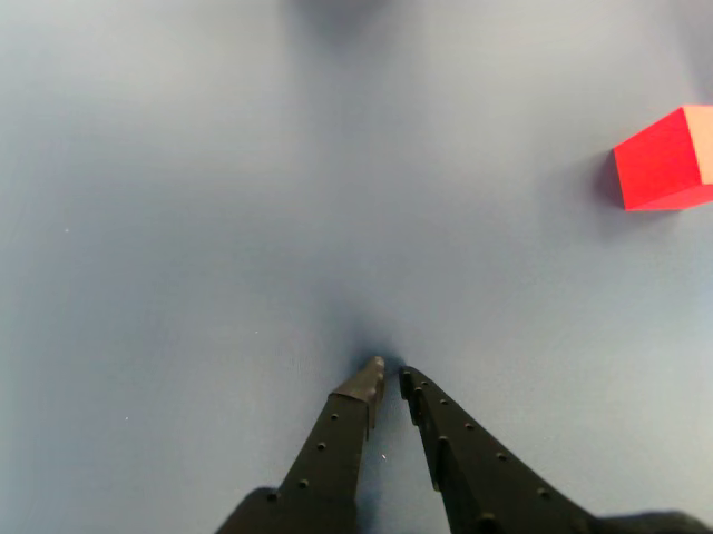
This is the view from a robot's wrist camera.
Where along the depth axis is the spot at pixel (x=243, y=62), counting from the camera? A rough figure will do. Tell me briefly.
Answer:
Estimated at 122 millimetres.
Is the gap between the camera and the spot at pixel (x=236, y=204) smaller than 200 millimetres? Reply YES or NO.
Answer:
YES.
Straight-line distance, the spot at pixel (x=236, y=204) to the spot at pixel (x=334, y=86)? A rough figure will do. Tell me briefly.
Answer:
About 67 millimetres apart.
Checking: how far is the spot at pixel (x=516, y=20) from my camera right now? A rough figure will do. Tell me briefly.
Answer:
116 millimetres, roughly.
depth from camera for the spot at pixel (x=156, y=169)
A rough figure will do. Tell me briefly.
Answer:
Maybe 124 millimetres.
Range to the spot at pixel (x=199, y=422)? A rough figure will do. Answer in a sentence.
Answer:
That's 125 millimetres.
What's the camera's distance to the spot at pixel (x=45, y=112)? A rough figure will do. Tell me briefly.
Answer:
Estimated at 125 millimetres.
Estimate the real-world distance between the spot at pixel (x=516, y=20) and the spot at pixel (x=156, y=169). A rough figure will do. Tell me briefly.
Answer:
Roughly 172 millimetres in a straight line.
